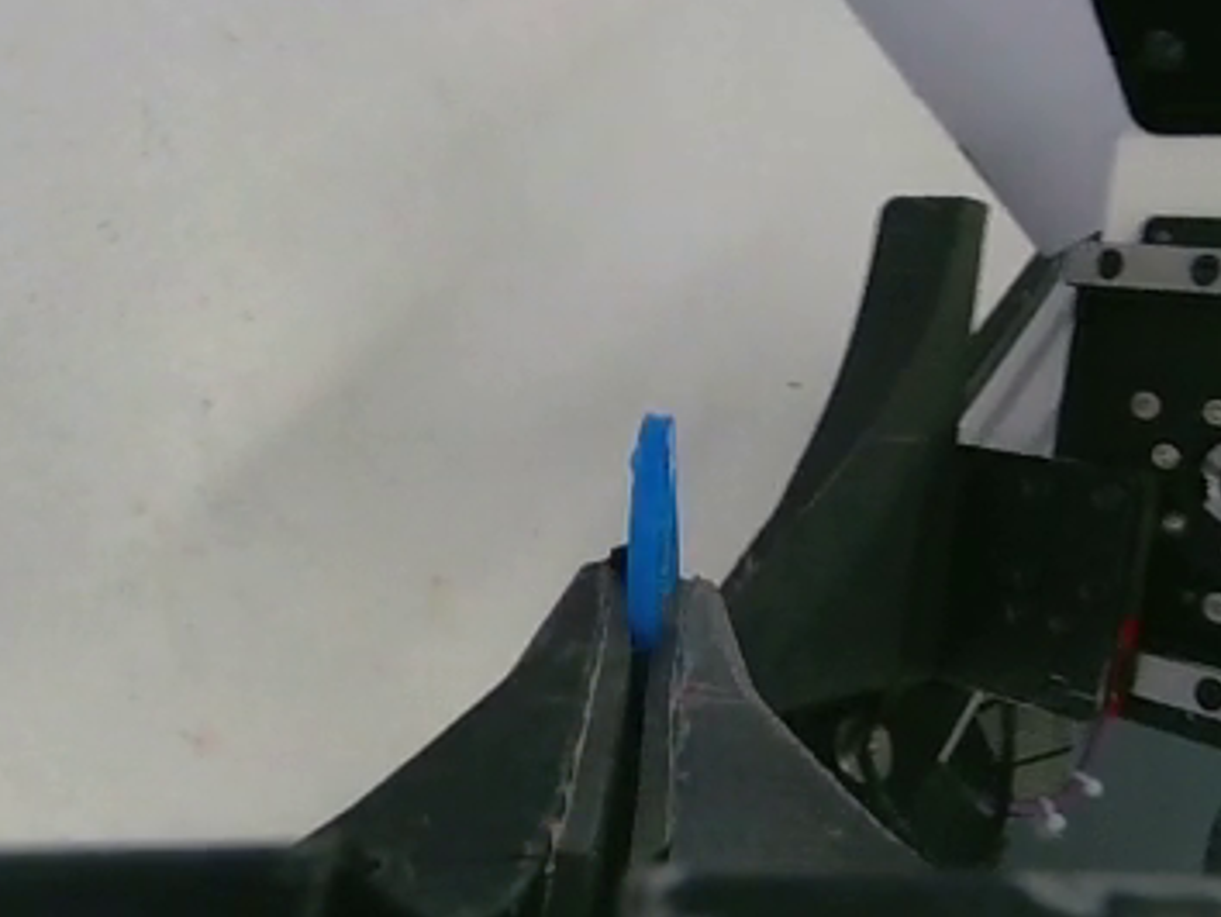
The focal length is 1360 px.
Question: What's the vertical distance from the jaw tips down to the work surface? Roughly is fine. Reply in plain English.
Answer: I'd estimate 32 cm.

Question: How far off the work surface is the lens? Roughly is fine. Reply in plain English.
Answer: It's 44 cm up.

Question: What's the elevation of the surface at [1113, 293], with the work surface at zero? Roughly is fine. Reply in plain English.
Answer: Its height is 29 cm.

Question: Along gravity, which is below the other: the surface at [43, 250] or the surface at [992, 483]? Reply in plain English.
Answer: The surface at [43, 250] is lower.

